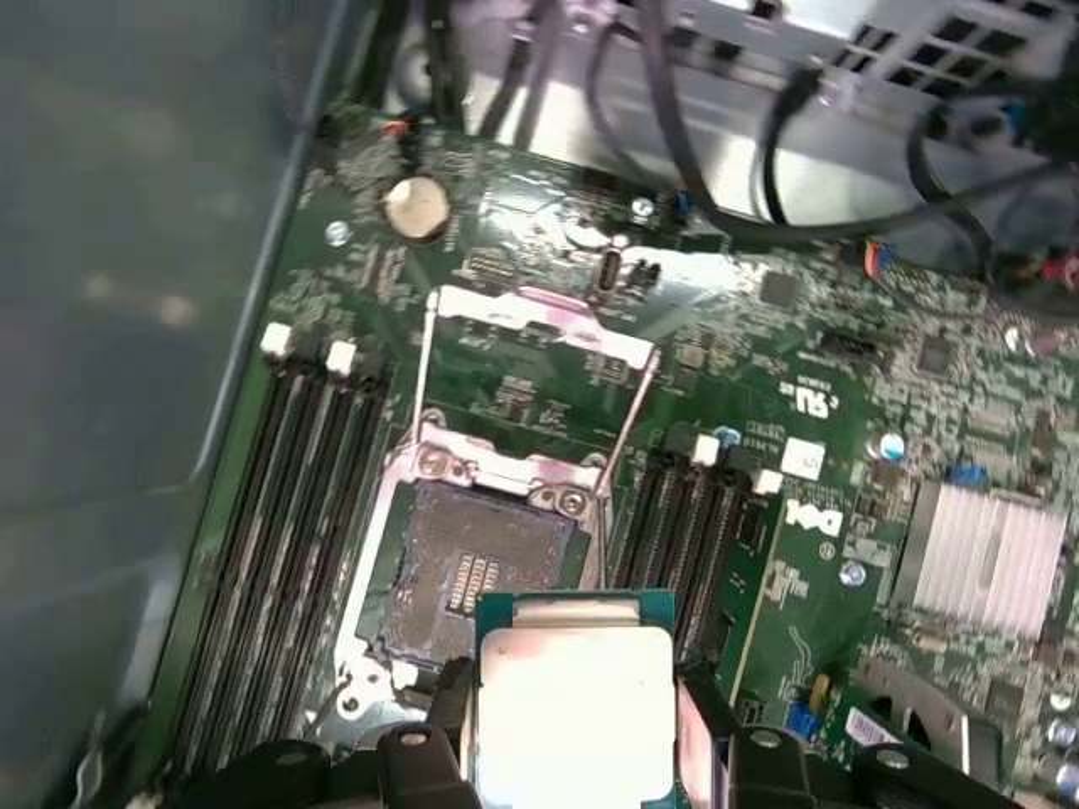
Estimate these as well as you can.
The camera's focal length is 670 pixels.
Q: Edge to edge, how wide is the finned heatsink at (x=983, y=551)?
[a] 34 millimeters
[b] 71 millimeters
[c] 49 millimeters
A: c
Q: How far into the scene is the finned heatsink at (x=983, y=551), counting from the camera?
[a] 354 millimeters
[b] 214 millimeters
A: b
